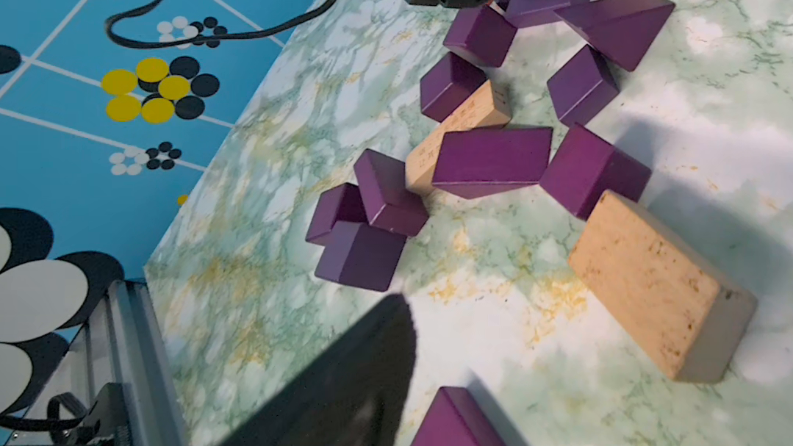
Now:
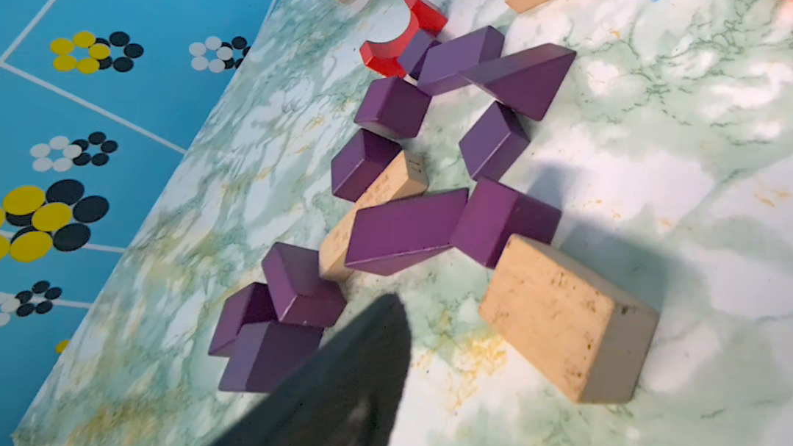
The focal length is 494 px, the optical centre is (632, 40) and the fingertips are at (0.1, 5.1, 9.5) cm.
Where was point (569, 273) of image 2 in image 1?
[667, 243]
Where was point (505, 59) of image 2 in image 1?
[598, 3]
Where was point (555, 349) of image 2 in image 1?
[651, 319]
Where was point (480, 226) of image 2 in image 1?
[572, 174]
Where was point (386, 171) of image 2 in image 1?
[472, 98]
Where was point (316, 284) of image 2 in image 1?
[402, 195]
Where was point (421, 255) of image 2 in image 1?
[504, 186]
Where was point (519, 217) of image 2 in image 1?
[613, 173]
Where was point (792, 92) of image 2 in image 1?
out of view
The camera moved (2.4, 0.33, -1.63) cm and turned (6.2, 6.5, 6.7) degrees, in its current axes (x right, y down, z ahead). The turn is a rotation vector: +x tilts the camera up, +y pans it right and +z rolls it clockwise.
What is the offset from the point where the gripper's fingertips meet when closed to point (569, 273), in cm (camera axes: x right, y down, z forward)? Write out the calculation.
Same point in image 1: (667, 243)
Lens distortion: small
With the camera's turn undone = (667, 243) rotated by (-6.2, -6.5, -6.7) degrees = (639, 305)
Shift in x = 639 − 569 = 70 px
Pixels from centre = 639 − 632 = 7 px
Depth = (focal length × move right − pixels from centre × move ahead) / shift = (494 × 2.4 − 7 × (-1.63)) / 70 = (1185.6 − (-11.41)) / 70 = 1197.01 / 70 = 17.1 cm
Right of the camera ≈ -2.2 cm
Down from the camera ≈ 7.6 cm
From the fingertips = (right, down, depth) − fingertips = (-2.2, 7.6, 17.1) − (0.1, 5.1, 9.5) = (-2.3, 2.5, 7.6) cm
Between the fingers? no
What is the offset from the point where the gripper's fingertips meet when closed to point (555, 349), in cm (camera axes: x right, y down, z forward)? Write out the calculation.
Same point in image 1: (651, 319)
Lens distortion: small
With the camera's turn undone = (651, 319) rotated by (-6.2, -6.5, -6.7) degrees = (632, 393)
Shift in x = 632 − 555 = 77 px
Pixels from centre = 632 − 632 = 0 px
Depth = (focal length × move right − pixels from centre × move ahead) / shift = (494 × 2.4 − 0 × (-1.63)) / 77 = (1185.6 − 0) / 77 = 1185.6 / 77 = 15.4 cm
Right of the camera ≈ -2.5 cm
Down from the camera ≈ 9.0 cm
From the fingertips = (right, down, depth) − fingertips = (-2.5, 9.0, 15.4) − (0.1, 5.1, 9.5) = (-2.6, 3.9, 5.9) cm
Between the fingers? no
